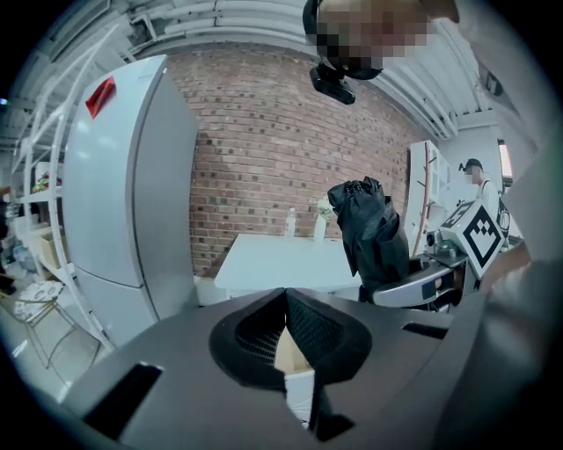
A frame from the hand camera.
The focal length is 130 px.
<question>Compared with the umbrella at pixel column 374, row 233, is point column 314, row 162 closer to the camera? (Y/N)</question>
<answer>N</answer>
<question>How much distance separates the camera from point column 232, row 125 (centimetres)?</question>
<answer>76.6cm, roughly.</answer>
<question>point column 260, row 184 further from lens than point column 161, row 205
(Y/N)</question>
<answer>Y</answer>
